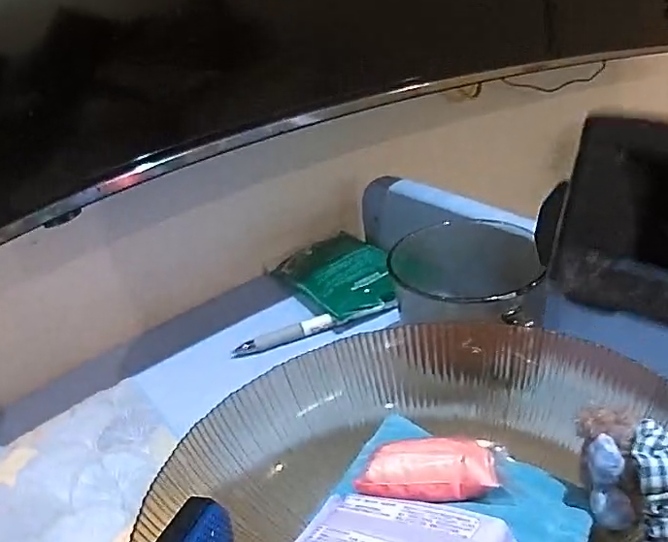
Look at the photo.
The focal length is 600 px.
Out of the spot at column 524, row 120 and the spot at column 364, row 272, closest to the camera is the spot at column 364, row 272.
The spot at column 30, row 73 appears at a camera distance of 0.299 m.
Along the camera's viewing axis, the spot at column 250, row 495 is 0.295 m out.
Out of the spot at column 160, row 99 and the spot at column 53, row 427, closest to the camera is the spot at column 160, row 99.
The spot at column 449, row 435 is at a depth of 0.342 m.
